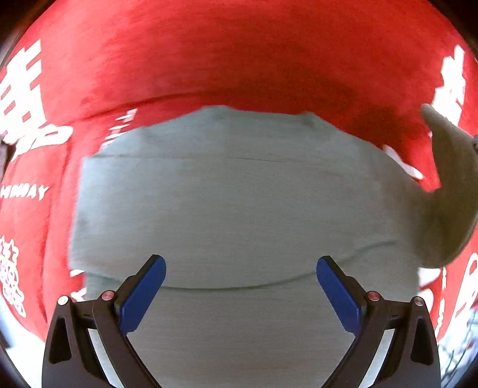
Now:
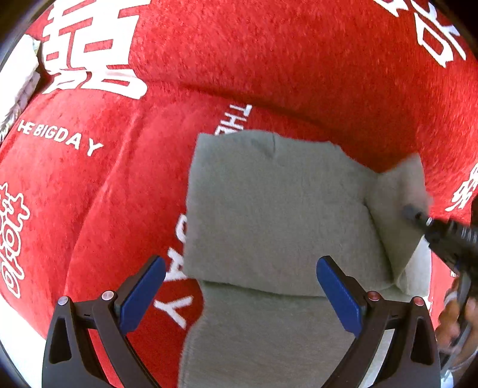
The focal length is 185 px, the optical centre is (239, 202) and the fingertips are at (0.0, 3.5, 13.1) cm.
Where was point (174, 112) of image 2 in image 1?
[84, 143]
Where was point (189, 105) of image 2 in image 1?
[92, 133]
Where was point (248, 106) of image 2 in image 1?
[130, 111]
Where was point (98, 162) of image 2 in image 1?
[47, 201]
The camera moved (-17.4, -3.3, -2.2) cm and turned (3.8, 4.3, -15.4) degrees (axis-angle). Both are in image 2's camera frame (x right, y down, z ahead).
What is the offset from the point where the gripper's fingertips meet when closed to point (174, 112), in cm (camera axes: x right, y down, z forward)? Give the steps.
In image 1: (84, 143)
Lens distortion: too large to triangulate
Estimated depth ≈ 25.2 cm
Right of the camera ≈ -10.3 cm
Down from the camera ≈ -14.2 cm
From the fingertips = (right, down, depth) − fingertips = (-10.3, -14.2, 25.2) − (0.0, 3.5, 13.1) = (-10.3, -17.7, 12.1) cm
Between the fingers? no
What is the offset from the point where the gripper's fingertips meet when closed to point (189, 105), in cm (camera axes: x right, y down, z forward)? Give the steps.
In image 1: (92, 133)
Lens distortion: too large to triangulate
Estimated depth ≈ 26.0 cm
Right of the camera ≈ -8.1 cm
Down from the camera ≈ -15.5 cm
From the fingertips = (right, down, depth) − fingertips = (-8.1, -15.5, 26.0) − (0.0, 3.5, 13.1) = (-8.1, -19.0, 12.9) cm
Between the fingers? no
